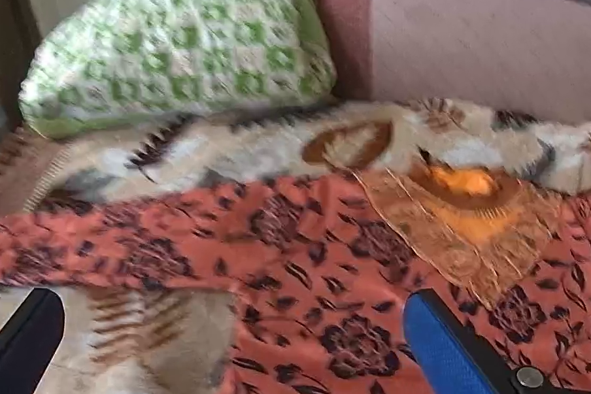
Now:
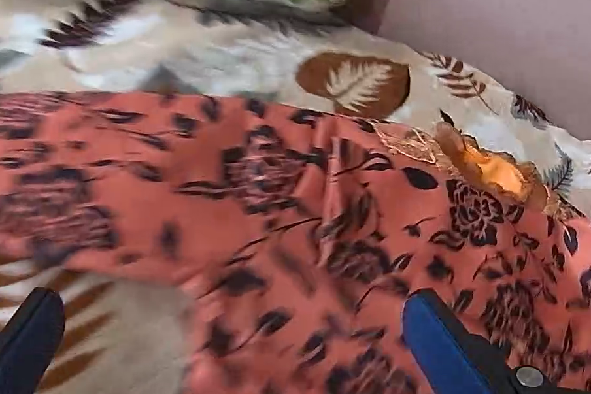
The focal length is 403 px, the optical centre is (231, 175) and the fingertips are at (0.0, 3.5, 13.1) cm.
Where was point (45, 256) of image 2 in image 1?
[150, 286]
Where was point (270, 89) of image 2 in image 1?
[283, 168]
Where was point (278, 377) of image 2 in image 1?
[288, 332]
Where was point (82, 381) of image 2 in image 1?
[174, 344]
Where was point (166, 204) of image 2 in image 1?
[217, 249]
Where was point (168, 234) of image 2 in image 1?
[219, 265]
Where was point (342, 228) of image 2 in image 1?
[333, 246]
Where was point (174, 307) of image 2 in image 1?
[226, 301]
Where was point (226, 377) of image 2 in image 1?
[254, 334]
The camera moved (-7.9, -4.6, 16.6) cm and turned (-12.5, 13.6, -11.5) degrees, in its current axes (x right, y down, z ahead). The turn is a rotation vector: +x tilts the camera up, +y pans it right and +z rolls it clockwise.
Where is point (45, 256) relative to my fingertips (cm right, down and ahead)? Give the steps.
Match in image 1: (150, 286)
Lens distortion: large, but it has little effect on this depth
Without the rotation = (150, 286) rotated by (12.5, -13.6, 11.5) degrees = (35, 172)
Shift in y = 172 - 256 = -84 px
Pixels from centre = 172 - 175 = -3 px
Depth = (focal length * move down - pixels from centre * move ahead) / shift = (403 * (-4.6) - (-3) * 16.6) / (-84) = (-1853.8 - (-49.8)) / (-84) = -1804 / (-84) = 21.5 cm
Right of the camera ≈ -11.0 cm
Down from the camera ≈ 4.7 cm
Offset = (right, down, depth) - fingertips = (-11.0, 4.7, 21.5) - (0.0, 3.5, 13.1) = (-11.0, 1.2, 8.4) cm
Is that point where the fingertips would close? no
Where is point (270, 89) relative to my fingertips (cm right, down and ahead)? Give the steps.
Match in image 1: (283, 168)
Lens distortion: small
Without the rotation = (283, 168) rotated by (12.5, -13.6, 11.5) degrees = (197, 80)
Shift in x = 197 - 270 = -73 px
Pixels from centre = 197 - 231 = -34 px
Depth = (focal length * move right - pixels from centre * move ahead) / shift = (403 * (-7.9) - (-34) * 16.6) / (-73) = (-3183.7 - (-564.4)) / (-73) = -2619.3 / (-73) = 35.9 cm
Right of the camera ≈ 3.6 cm
Down from the camera ≈ -7.9 cm
Offset = (right, down, depth) - fingertips = (3.6, -7.9, 35.9) - (0.0, 3.5, 13.1) = (3.6, -11.4, 22.8) cm
Is that point where the fingertips would close? no
